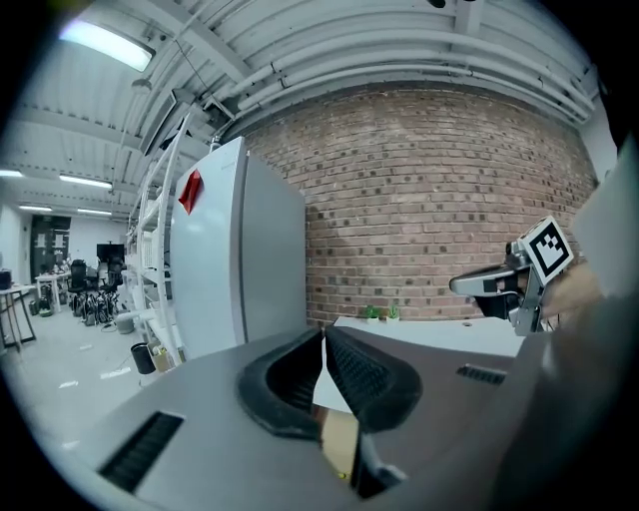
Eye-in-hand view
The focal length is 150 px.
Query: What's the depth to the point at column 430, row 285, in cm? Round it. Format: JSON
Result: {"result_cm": 71}
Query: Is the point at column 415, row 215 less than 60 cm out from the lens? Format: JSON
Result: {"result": false}
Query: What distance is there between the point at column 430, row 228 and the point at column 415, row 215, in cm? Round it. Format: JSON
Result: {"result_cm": 11}
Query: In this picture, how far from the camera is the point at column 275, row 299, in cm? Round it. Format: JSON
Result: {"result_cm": 60}
